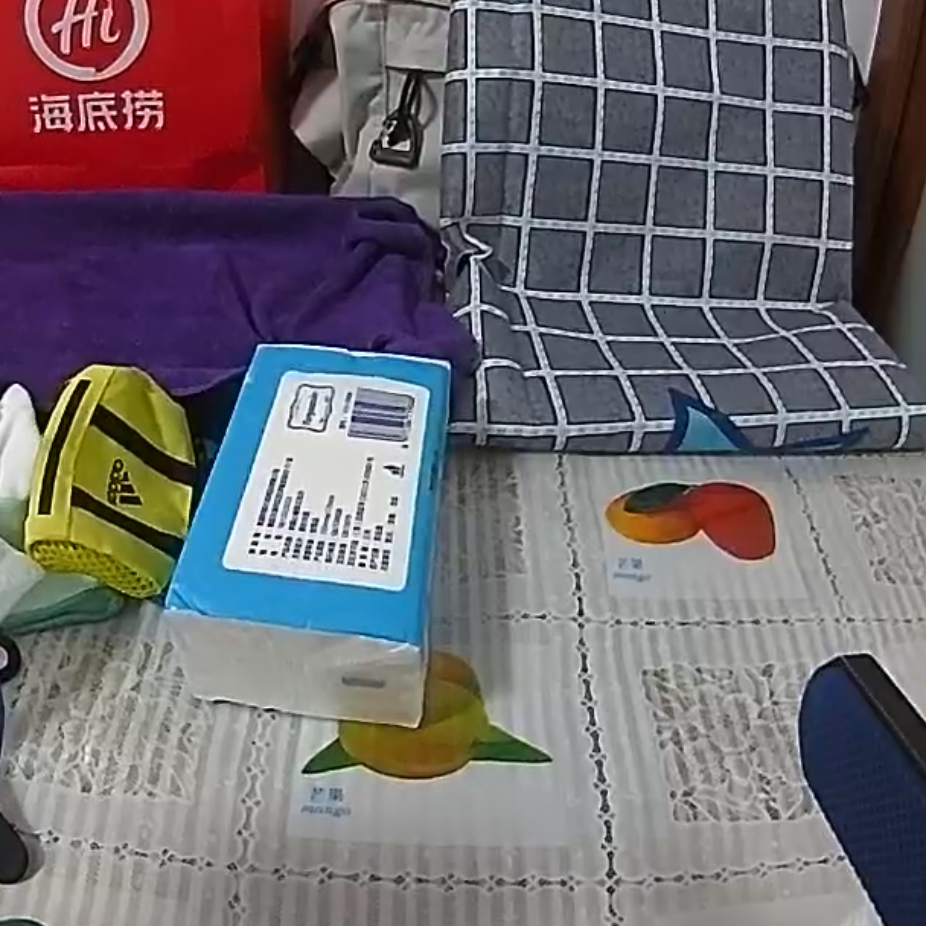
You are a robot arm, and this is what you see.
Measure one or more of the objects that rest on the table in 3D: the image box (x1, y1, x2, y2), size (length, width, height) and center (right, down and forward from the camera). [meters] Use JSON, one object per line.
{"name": "blue and white box", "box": [164, 344, 451, 725], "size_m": [0.148, 0.088, 0.060], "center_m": [-0.053, 0.028, 0.372]}

